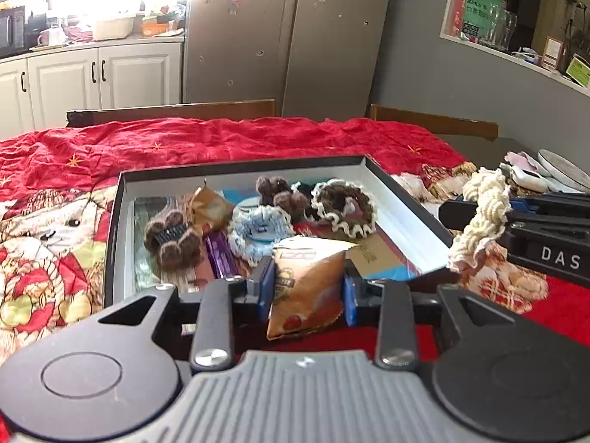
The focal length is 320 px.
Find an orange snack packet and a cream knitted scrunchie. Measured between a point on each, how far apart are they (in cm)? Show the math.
Orange snack packet: at (305, 289), depth ≈ 12.7 cm
Cream knitted scrunchie: at (484, 216), depth ≈ 14.5 cm
Gap across the image ≈ 9.5 cm
Depth gap = 14.5 - 12.7 = 1.8 cm
Distance = √(gap across the image² + depth gap²) = √(9.5² + 1.8²) = 9.7 cm
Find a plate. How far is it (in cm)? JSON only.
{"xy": [568, 170], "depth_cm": 65.2}
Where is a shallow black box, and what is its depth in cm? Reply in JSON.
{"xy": [413, 202], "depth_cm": 35.8}
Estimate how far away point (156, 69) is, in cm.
144.7
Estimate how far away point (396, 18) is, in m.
1.402
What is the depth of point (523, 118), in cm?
88.9
